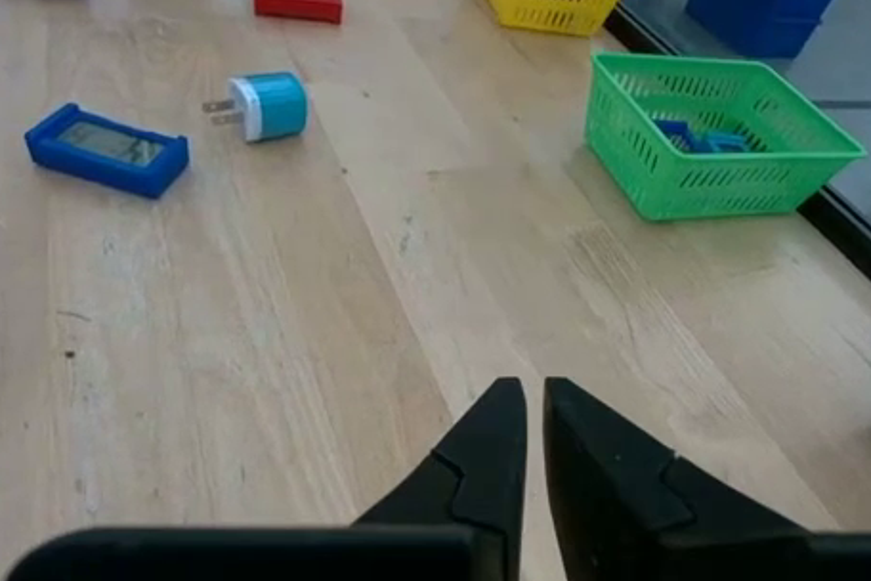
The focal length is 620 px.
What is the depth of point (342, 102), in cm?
39.3
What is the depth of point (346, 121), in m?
0.379
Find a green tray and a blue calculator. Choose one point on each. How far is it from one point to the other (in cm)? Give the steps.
Green tray: at (732, 98), depth ≈ 45.0 cm
Blue calculator: at (83, 146), depth ≈ 29.3 cm
Offset in the image plane ≈ 38.2 cm
Depth offset = 45.0 − 29.3 = 15.7 cm
Distance = √(offset in the image plane² + depth offset²) = √(38.2² + 15.7²) = 41.3 cm
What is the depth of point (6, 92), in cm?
32.6
